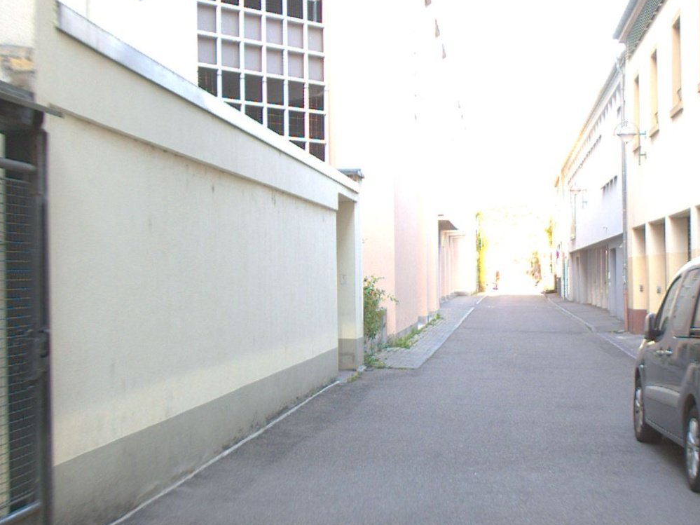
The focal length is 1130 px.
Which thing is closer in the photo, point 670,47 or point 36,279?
point 36,279

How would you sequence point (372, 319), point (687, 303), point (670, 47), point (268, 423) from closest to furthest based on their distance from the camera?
1. point (687, 303)
2. point (268, 423)
3. point (372, 319)
4. point (670, 47)

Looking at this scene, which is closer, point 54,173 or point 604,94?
point 54,173

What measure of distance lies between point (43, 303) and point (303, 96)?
19956mm

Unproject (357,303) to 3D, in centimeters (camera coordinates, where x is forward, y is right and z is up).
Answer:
(1874, 12, -65)

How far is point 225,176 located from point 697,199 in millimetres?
13439

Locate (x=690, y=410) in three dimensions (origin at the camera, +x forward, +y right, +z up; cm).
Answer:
(860, 264, -110)

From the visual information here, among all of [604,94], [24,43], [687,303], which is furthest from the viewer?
[604,94]

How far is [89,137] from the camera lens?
692 cm

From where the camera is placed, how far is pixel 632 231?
31538 millimetres

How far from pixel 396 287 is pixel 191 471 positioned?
52.1ft

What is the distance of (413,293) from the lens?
93.9 feet

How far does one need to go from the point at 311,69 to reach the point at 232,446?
1544 cm

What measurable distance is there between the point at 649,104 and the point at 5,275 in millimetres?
23715

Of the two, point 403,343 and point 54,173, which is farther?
point 403,343

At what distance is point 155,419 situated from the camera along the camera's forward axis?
808cm

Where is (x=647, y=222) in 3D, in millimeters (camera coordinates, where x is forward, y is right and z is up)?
(28125, 7525, 960)

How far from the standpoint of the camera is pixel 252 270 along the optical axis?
11156 mm

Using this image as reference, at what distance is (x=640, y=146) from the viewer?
29095 mm

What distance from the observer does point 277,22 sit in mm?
23935

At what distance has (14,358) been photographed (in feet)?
19.5

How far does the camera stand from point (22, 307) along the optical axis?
5.95 metres

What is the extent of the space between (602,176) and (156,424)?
34.6 meters
